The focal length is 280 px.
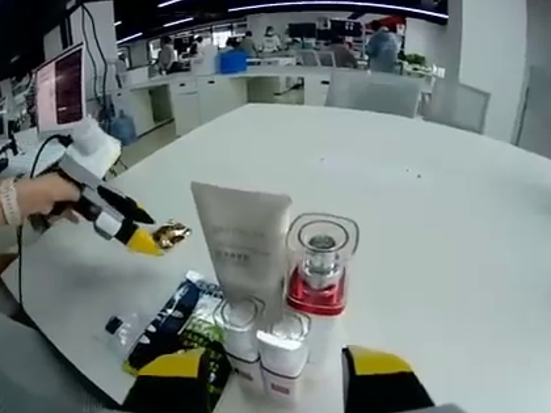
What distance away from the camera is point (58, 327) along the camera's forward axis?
26.0cm

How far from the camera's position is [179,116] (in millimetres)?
2945

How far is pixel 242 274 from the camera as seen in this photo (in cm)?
16.8

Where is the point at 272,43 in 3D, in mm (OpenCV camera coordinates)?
(-72, -3239, 4811)

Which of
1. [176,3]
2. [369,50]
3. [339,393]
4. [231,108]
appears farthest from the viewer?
[176,3]

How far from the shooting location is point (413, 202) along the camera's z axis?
46.4 cm

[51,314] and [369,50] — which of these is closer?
[51,314]

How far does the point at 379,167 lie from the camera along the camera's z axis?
0.593 metres

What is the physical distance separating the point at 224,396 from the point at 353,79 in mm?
1318

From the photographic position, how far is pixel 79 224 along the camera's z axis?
1.517ft

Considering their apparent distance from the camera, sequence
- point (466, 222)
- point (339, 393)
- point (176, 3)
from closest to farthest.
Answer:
point (339, 393) < point (466, 222) < point (176, 3)

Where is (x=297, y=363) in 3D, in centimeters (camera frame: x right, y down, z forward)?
(1.3, 9.7, 15.1)

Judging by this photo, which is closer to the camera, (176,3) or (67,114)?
(67,114)

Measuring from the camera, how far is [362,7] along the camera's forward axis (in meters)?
4.307

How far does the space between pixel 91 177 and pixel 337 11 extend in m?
6.003

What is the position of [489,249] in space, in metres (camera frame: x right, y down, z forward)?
(0.347, 0.063, 0.345)

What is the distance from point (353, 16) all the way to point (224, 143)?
5529 millimetres

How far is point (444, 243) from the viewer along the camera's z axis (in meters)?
0.368

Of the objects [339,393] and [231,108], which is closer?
[339,393]

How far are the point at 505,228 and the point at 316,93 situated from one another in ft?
6.913

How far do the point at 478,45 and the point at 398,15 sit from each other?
3614 mm

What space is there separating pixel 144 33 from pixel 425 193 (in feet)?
20.850

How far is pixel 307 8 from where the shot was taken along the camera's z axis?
15.215ft
